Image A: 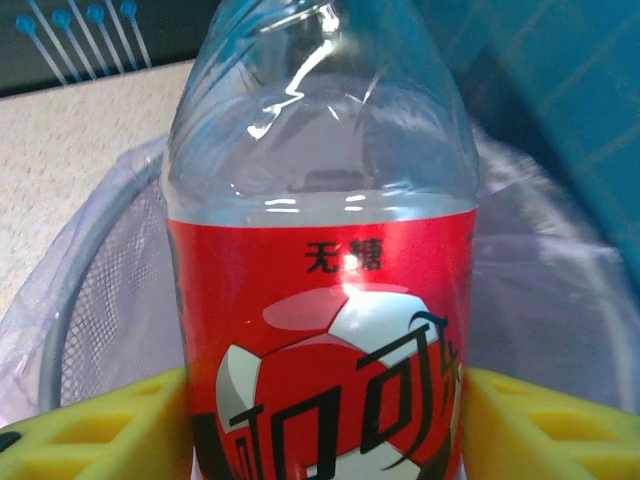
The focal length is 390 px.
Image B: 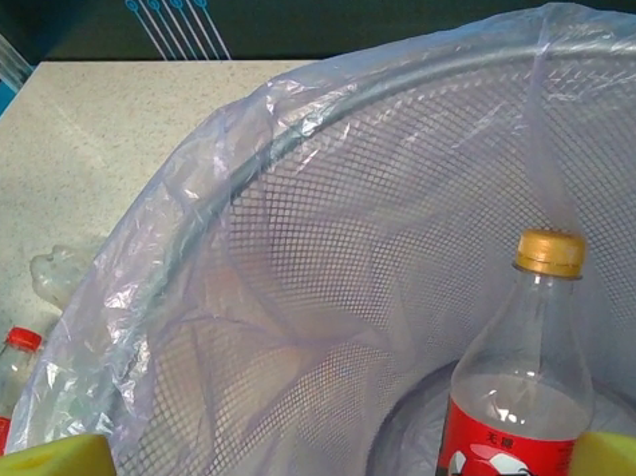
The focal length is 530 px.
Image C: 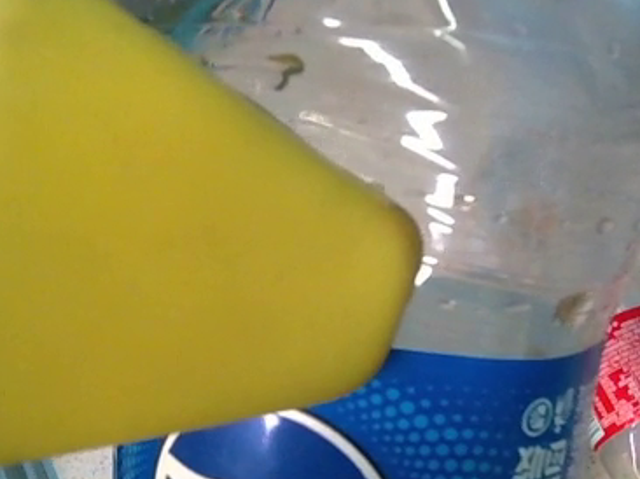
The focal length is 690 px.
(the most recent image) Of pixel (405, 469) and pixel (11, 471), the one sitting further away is pixel (11, 471).
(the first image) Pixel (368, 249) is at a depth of 68 millimeters.
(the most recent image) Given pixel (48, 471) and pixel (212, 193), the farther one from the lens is pixel (48, 471).
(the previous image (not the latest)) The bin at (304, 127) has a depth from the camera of 198 millimeters.
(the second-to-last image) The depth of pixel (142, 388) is 166 millimeters.
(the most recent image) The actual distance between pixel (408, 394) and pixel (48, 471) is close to 478 millimeters.
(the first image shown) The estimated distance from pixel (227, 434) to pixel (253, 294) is 27 millimeters.
